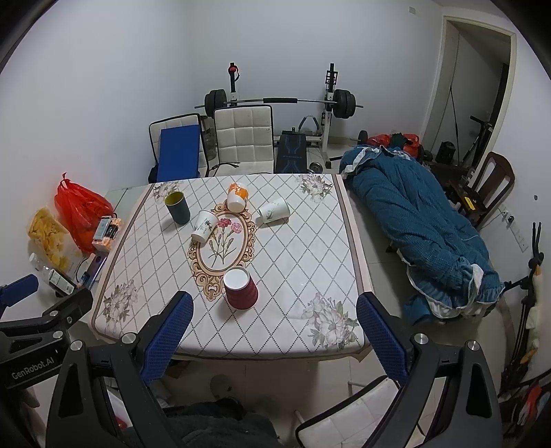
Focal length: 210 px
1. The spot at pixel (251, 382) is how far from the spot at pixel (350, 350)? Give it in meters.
0.78
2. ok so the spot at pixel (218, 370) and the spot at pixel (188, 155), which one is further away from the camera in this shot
spot at pixel (188, 155)
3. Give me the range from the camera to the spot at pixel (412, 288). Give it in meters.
1.25
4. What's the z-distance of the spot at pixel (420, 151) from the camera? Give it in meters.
2.04
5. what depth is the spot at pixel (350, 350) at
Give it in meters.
0.46
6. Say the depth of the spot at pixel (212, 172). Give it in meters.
1.44
